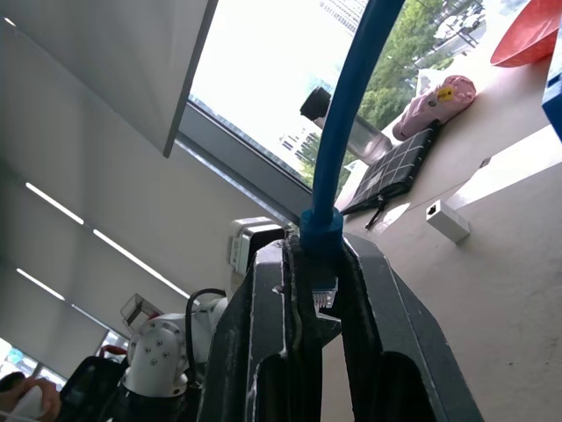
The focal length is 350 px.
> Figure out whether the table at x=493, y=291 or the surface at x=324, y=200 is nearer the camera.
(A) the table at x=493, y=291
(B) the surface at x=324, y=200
B
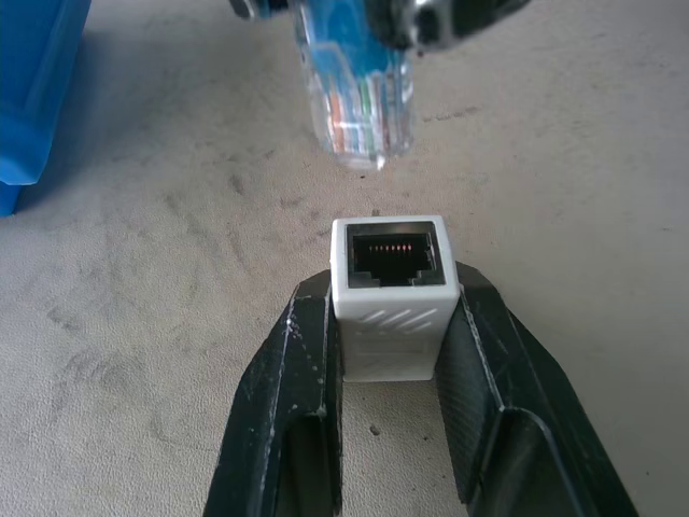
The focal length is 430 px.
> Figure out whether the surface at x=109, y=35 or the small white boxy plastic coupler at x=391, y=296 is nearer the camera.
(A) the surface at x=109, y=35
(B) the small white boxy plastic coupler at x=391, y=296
B
